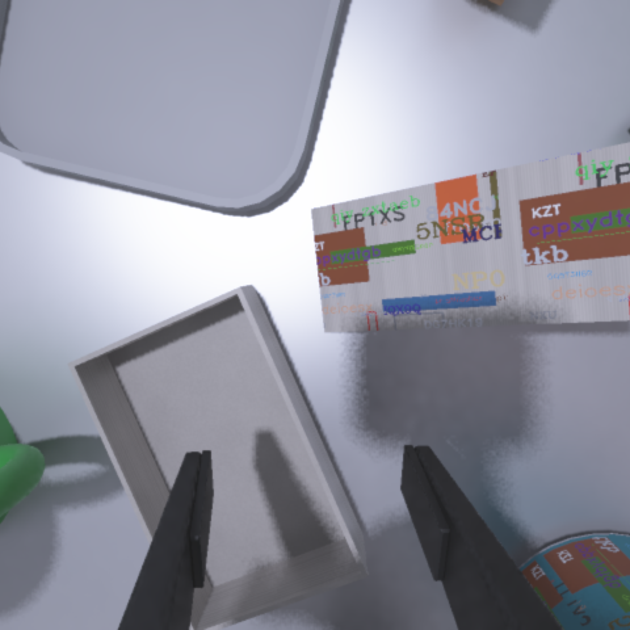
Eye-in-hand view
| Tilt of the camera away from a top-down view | 5 deg |
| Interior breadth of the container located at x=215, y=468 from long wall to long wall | 5.4 cm |
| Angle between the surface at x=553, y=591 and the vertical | 0 deg |
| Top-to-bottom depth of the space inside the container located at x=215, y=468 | 2.4 cm |
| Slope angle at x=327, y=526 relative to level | 0 deg |
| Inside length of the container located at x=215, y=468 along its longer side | 8.9 cm |
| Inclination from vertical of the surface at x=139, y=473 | 0 deg |
